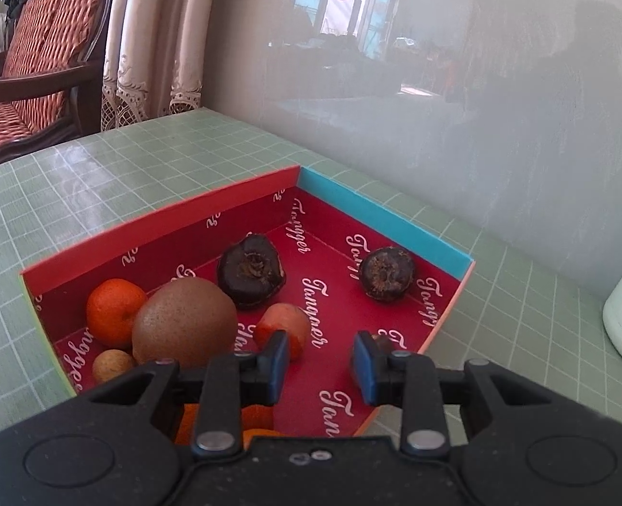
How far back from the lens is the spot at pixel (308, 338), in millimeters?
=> The camera is 201 millimeters from the spot at pixel (308, 338).
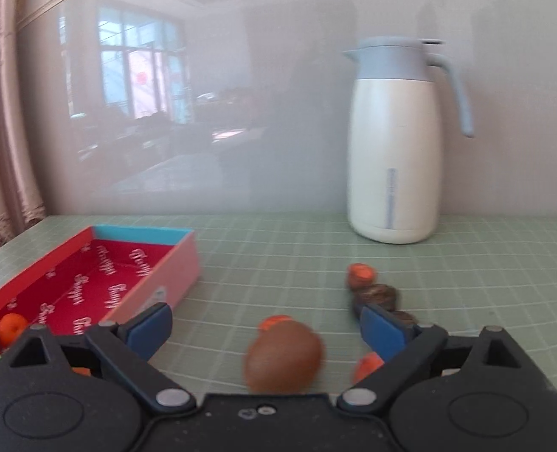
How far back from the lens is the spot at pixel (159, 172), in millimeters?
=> The camera is 566 millimeters from the spot at pixel (159, 172).
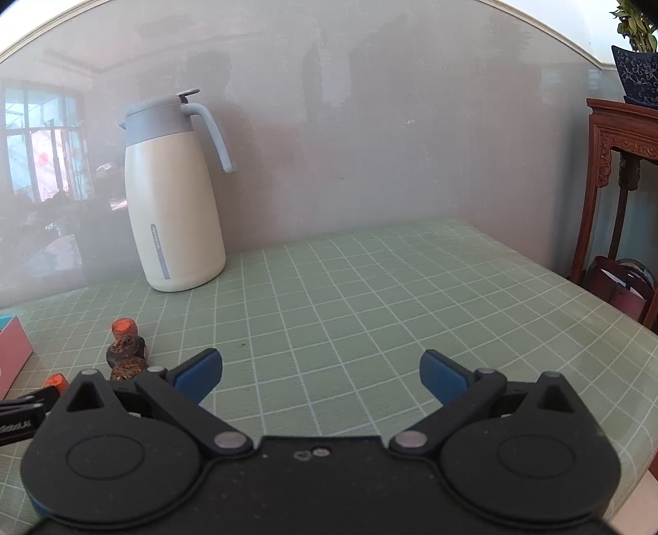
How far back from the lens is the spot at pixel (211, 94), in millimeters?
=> The camera is 395 millimeters from the spot at pixel (211, 94).
